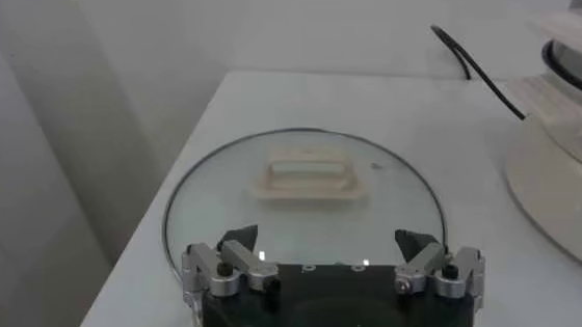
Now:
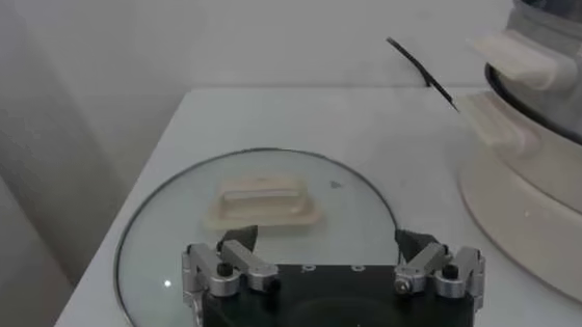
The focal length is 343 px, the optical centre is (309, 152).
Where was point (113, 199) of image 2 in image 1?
[149, 177]
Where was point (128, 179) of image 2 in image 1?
[165, 158]
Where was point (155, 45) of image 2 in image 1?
[201, 26]
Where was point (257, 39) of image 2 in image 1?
[300, 24]
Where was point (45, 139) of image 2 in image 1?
[91, 114]
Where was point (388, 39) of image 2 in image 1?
[431, 26]
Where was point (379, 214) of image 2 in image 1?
[422, 196]
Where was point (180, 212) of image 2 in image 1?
[225, 181]
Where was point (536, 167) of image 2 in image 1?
out of view
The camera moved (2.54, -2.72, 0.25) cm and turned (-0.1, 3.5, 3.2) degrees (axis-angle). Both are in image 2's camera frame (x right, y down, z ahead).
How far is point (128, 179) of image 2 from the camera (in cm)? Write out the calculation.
Match in image 1: (165, 158)
Lens distortion: small
Without the rotation = (165, 158) rotated by (0.1, -3.5, -3.2) degrees = (140, 166)
Disparity in y = 166 − 179 = -13 px
Pixels from centre = 166 − 152 = 14 px
Depth = (focal length × move down − pixels from centre × move ahead) ÷ disparity = (343 × (-2.72) − 14 × 0.25) ÷ (-13) = (-932.96 − 3.5) ÷ (-13) = -936.46 ÷ (-13) = 72.0 cm
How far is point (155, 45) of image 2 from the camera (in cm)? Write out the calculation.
Match in image 1: (201, 26)
Lens distortion: small
Without the rotation = (201, 26) rotated by (0.1, -3.5, -3.2) degrees = (170, 29)
Disparity in y = 29 − 45 = -16 px
Pixels from centre = 29 − 152 = -123 px
Depth = (focal length × move down − pixels from centre × move ahead) ÷ disparity = (343 × (-2.72) − (-123) × 0.25) ÷ (-16) = (-932.96 − (-30.75)) ÷ (-16) = -902.21 ÷ (-16) = 56.4 cm
